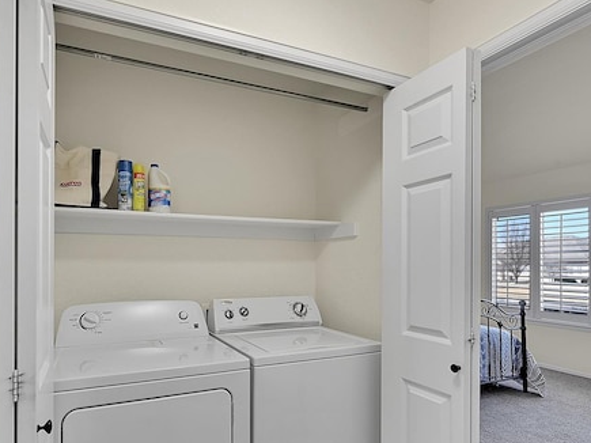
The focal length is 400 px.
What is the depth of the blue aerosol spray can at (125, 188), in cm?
201.6
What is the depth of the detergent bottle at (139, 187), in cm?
207.0
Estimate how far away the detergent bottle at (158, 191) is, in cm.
210.0
